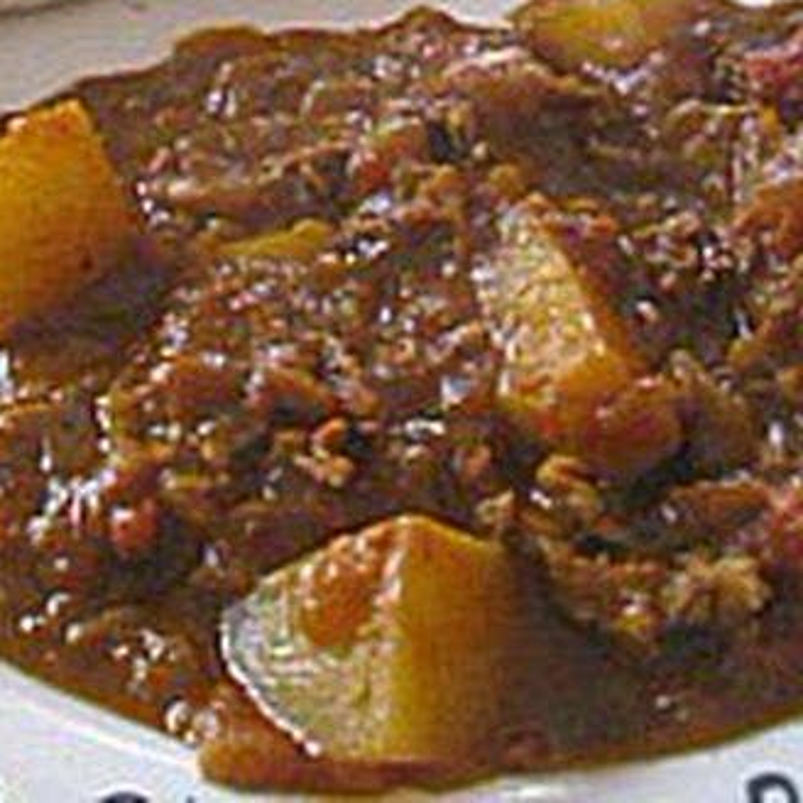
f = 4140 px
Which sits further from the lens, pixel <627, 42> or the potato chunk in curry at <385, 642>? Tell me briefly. That's pixel <627, 42>.
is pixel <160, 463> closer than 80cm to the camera Yes.
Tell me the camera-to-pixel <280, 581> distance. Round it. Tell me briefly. Maybe 46cm.
